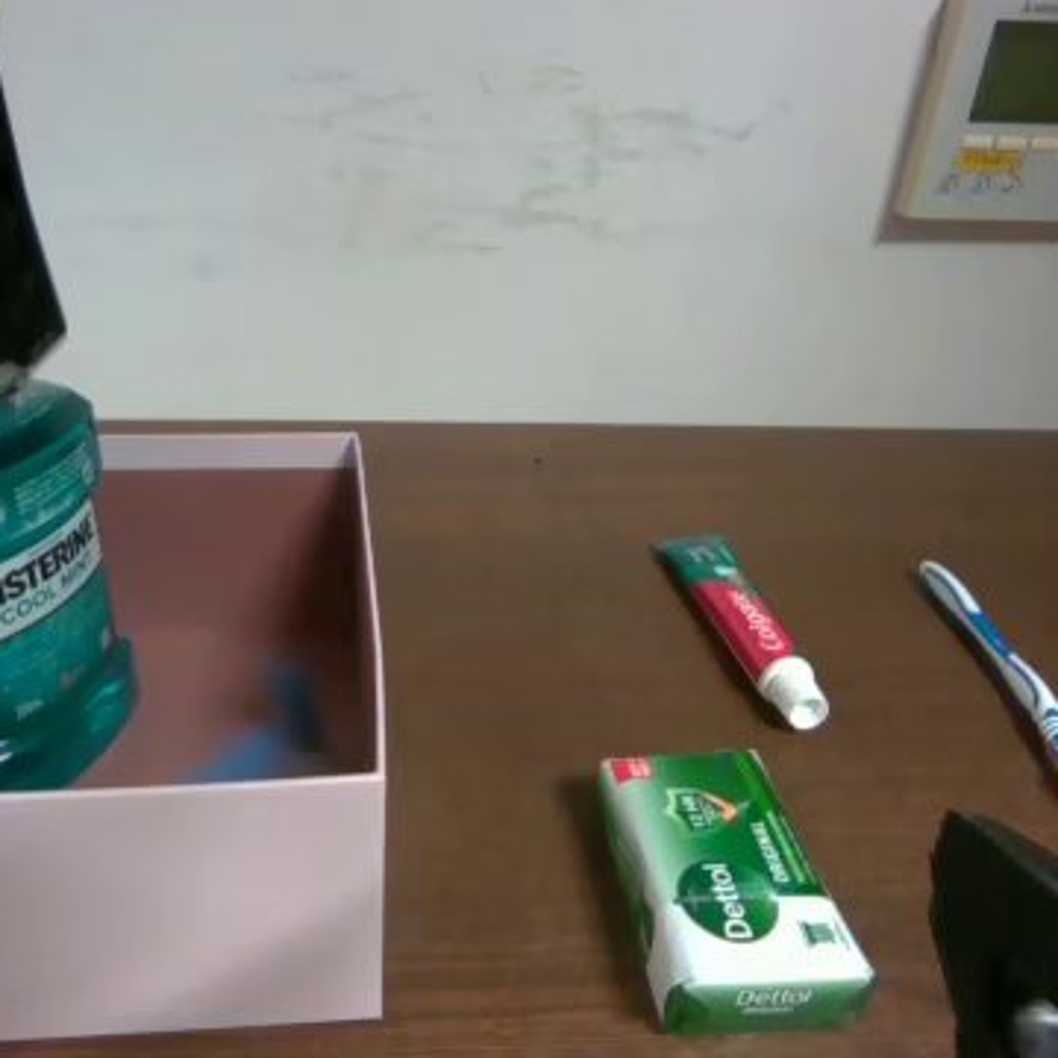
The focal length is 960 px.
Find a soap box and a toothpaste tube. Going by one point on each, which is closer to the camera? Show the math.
Soap box: at (747, 944), depth ≈ 25.5 cm
Toothpaste tube: at (703, 562), depth ≈ 45.9 cm
Depths: 25.5 < 45.9
Answer: soap box
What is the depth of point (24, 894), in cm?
21.9
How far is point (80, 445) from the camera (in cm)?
29.3
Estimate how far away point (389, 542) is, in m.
0.49
